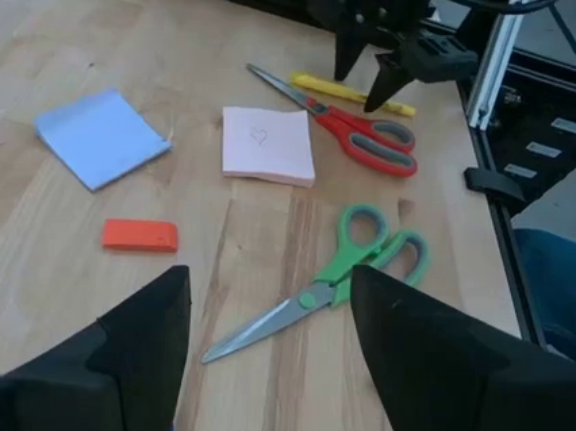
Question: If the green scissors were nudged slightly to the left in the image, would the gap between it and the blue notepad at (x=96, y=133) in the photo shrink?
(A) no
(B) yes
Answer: B

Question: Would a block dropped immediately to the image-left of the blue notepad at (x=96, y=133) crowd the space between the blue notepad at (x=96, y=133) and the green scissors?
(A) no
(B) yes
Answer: A

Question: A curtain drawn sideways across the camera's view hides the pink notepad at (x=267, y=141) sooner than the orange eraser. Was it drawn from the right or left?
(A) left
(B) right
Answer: B

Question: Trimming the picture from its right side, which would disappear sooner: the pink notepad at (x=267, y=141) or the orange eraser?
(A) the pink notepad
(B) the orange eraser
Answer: A

